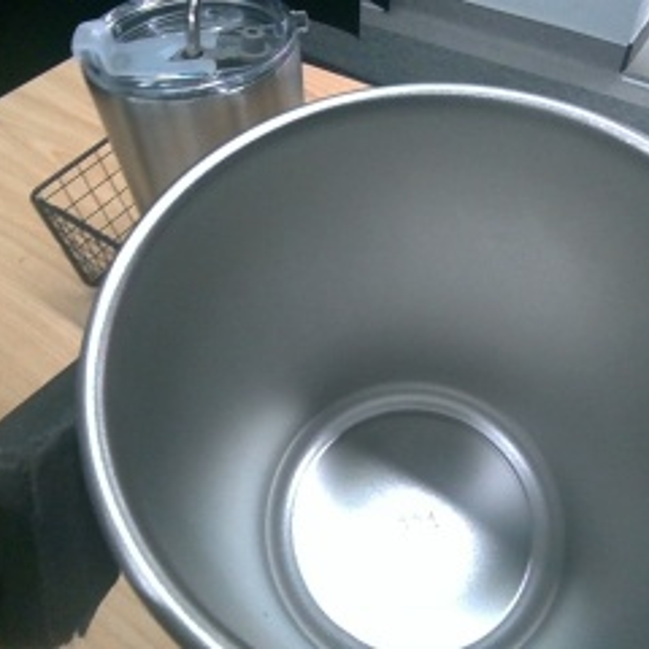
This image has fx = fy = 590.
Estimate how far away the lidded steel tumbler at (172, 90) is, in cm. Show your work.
Actual size ≈ 8.5 cm
Opposite edges: (101, 121), (298, 38)
Size in the image = √((298 − 101)² + (121 − 38)²) = 214 px
Depth = focal length × actual size / size in the image = 590 × 8.5 / 214 = 23.4 cm
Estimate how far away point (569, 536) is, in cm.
9.7
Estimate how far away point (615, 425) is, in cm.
9.2
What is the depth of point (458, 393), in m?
0.111
